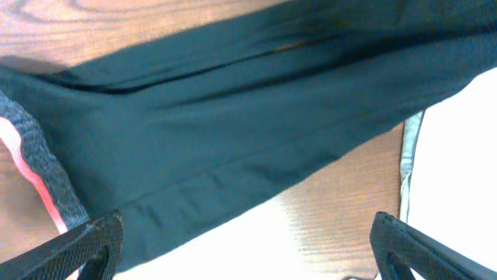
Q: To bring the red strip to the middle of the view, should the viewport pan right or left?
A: Left.
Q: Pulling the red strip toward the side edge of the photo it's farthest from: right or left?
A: Right.
